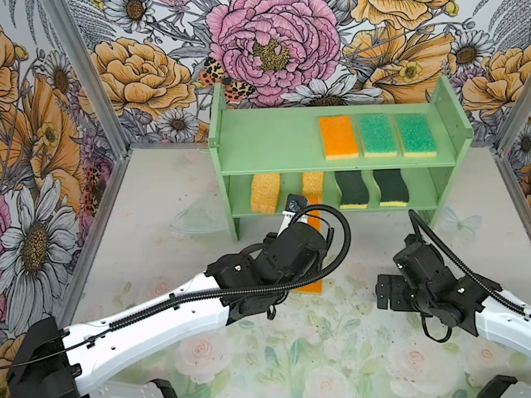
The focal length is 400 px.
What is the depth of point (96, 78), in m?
1.081
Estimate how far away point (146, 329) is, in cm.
45.7
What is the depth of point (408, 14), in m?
0.978
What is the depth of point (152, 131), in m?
1.255
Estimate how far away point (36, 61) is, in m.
0.879
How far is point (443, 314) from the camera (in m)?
0.613
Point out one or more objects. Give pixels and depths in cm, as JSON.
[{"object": "orange scrub sponge top", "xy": [340, 142], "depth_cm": 84.2}]
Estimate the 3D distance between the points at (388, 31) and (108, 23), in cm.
69.6
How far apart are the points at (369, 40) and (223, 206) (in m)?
0.560
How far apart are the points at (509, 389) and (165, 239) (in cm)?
80.5
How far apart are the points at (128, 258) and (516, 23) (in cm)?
113.0
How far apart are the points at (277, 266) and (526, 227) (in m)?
0.827
